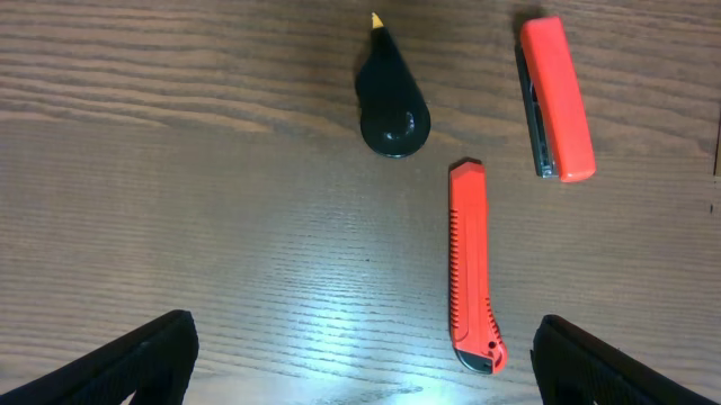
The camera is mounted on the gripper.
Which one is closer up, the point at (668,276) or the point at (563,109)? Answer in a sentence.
It's the point at (563,109).
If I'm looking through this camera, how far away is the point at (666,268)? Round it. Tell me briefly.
Estimated at 26cm.
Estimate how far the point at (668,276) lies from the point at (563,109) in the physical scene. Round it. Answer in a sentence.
It's about 16cm.
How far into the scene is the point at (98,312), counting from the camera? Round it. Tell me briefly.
About 27cm.
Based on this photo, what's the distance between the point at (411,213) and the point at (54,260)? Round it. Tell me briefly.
Roughly 27cm.
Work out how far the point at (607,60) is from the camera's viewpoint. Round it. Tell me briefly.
Depth: 25cm.
